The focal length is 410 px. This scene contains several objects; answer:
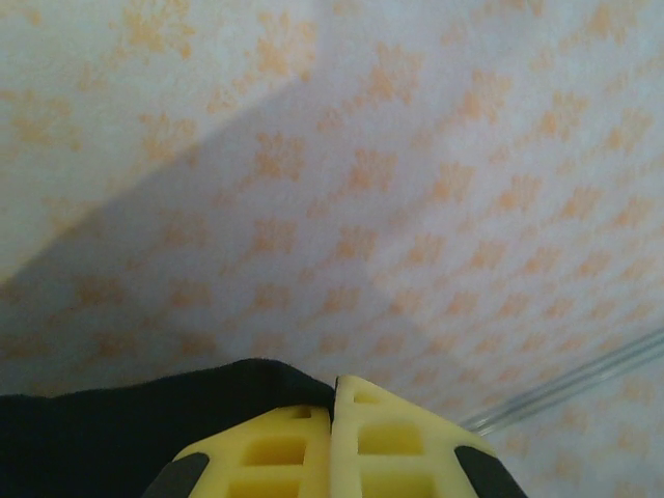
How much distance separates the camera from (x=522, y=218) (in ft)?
1.635

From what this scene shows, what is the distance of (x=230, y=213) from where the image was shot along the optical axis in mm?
403

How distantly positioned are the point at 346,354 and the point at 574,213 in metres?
0.364

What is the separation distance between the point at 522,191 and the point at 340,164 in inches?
8.88

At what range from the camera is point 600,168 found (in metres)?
0.470

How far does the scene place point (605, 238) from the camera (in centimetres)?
56.1

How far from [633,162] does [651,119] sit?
0.179ft

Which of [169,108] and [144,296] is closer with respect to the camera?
[169,108]

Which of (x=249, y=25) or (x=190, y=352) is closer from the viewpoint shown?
(x=249, y=25)

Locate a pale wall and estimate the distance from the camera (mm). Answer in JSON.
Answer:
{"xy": [363, 156], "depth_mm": 393}

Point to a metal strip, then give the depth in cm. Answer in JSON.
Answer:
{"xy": [581, 379], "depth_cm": 81.9}

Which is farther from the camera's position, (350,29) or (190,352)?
(190,352)

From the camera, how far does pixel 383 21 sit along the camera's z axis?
0.315m

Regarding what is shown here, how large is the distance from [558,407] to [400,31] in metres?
0.823

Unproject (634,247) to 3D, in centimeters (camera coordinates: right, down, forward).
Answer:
(44.8, -0.4, 58.8)

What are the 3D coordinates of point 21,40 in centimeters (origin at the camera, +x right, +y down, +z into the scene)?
(-20.7, -14.2, 27.5)

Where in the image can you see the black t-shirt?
[104,427]

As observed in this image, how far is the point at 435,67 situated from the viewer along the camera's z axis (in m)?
0.349

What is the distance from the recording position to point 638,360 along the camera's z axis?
78.5 centimetres

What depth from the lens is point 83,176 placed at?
1.137ft
